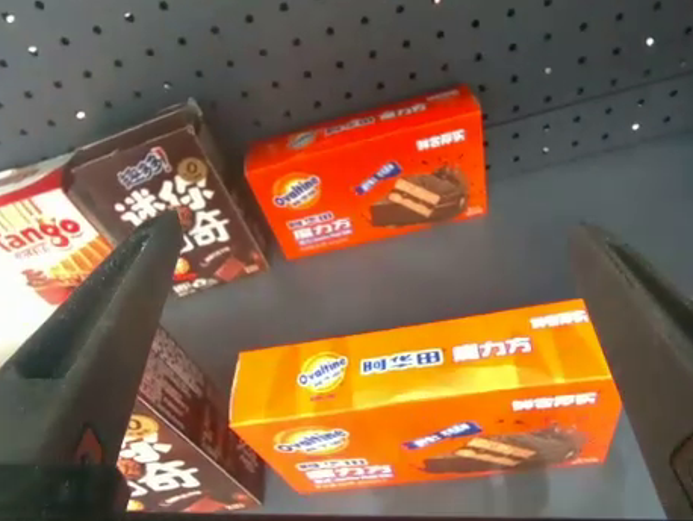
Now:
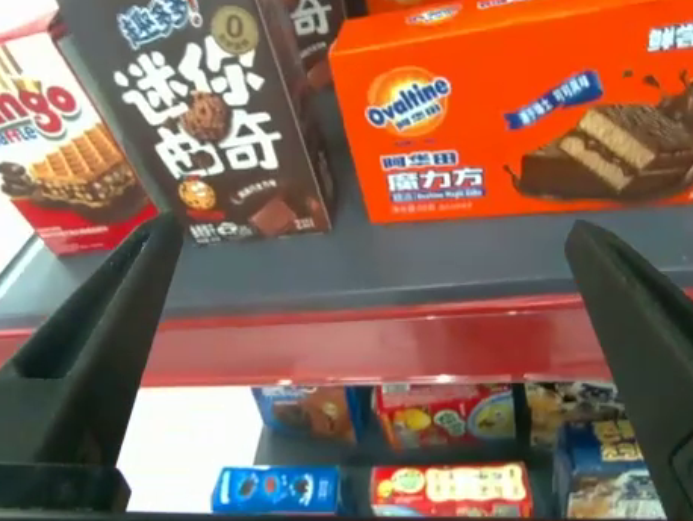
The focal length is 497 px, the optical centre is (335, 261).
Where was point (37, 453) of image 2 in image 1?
on the gripper
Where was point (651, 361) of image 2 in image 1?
on the gripper
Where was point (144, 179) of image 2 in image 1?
hidden
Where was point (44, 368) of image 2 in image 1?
on the gripper
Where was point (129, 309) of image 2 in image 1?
on the gripper
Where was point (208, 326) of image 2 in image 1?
out of view
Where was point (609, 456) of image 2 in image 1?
out of view
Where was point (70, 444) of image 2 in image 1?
on the gripper
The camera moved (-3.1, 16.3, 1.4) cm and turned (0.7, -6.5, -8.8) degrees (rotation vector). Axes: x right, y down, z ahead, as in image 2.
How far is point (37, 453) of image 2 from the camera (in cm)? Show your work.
In image 1: it moves with the camera, so can't triangulate
Estimated depth ≈ 6.7 cm
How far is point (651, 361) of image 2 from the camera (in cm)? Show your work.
In image 1: it moves with the camera, so can't triangulate
Estimated depth ≈ 9.1 cm
